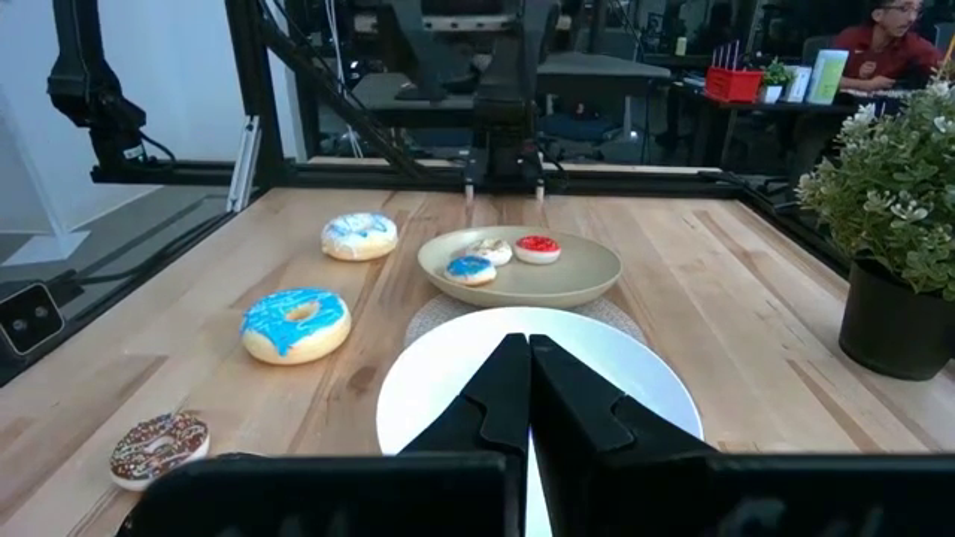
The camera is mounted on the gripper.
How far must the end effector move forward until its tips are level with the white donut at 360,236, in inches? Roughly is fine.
16 inches forward.
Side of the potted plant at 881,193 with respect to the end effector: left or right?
Going by the photo, right.
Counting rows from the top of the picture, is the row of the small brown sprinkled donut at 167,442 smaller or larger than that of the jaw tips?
The row number is larger for the small brown sprinkled donut at 167,442.
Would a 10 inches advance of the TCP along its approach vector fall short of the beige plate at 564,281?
Yes.
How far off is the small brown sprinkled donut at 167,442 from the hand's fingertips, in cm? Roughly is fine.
I'd put it at 27 centimetres.
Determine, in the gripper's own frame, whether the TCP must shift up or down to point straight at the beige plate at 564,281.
Shift down.
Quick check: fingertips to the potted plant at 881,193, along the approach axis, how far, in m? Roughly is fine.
0.22 metres or so.
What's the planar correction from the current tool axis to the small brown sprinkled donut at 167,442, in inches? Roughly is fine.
Shift 8 inches left and 5 inches down.
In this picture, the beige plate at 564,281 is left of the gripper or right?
I'd say right.
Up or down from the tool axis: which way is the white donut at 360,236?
It's down.
